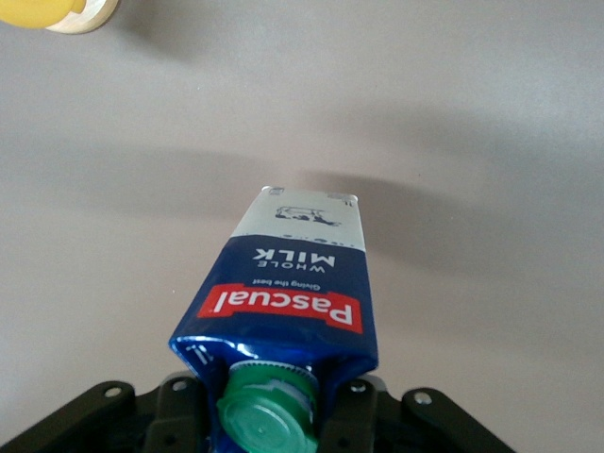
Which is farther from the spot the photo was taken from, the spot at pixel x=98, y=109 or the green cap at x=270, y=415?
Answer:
the spot at pixel x=98, y=109
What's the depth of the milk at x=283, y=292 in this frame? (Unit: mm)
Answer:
127 mm
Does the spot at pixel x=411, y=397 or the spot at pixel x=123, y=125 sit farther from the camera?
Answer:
the spot at pixel x=123, y=125
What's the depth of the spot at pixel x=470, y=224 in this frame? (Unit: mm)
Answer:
439 mm
